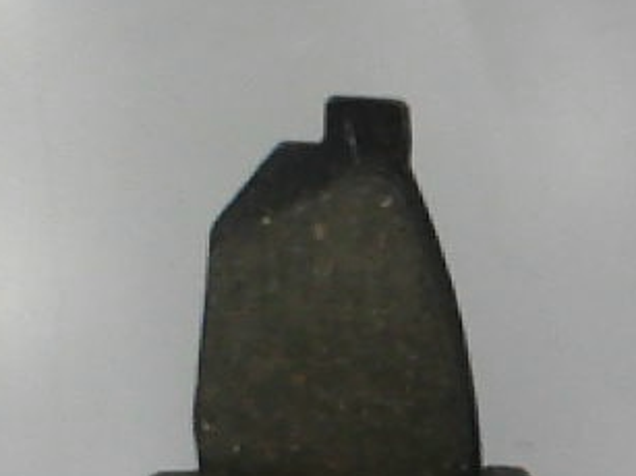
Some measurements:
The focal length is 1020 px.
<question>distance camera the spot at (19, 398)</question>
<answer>Approximately 1.342 metres.</answer>
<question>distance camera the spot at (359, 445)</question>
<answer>Approximately 0.119 metres.</answer>
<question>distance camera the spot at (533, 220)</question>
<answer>Approximately 1.457 metres.</answer>
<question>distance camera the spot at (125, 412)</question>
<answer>Approximately 1.311 metres.</answer>
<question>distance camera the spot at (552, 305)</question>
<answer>Approximately 1.367 metres.</answer>
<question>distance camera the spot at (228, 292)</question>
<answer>Approximately 0.124 metres.</answer>
